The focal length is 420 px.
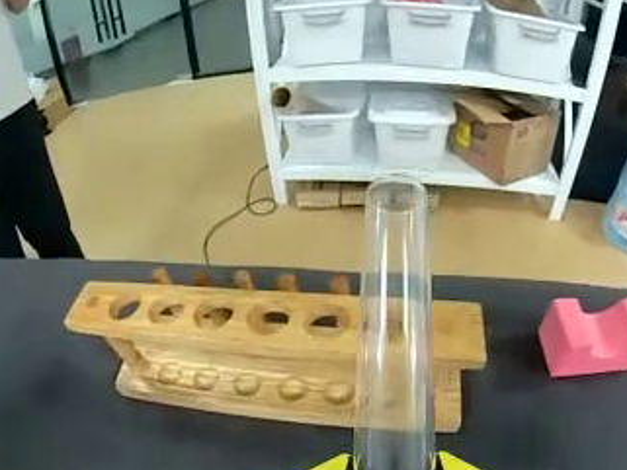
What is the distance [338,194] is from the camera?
1.682 metres

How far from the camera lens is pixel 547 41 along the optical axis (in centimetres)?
103.9

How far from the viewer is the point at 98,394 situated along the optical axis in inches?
10.73

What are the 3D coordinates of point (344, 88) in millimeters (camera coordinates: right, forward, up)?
(103, 1612, 599)

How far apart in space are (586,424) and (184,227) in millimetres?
1696

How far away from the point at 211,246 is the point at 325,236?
451mm

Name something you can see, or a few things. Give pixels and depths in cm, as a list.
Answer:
- test tube [395, 322]: 10.7 cm
- pink block [598, 334]: 22.9 cm

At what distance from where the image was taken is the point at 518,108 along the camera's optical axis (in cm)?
134.0

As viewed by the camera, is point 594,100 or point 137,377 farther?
point 594,100

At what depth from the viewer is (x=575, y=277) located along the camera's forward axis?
1.244 m

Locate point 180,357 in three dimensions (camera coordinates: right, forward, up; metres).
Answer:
(-0.095, 0.268, -0.080)

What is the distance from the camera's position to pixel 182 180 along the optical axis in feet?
6.642

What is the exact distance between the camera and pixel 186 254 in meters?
1.591

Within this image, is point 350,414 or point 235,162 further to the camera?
point 235,162

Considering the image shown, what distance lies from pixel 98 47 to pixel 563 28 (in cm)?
381.3

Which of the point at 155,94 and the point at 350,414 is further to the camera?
the point at 155,94

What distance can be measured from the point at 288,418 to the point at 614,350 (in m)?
0.227

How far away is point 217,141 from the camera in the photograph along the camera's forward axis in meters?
2.283
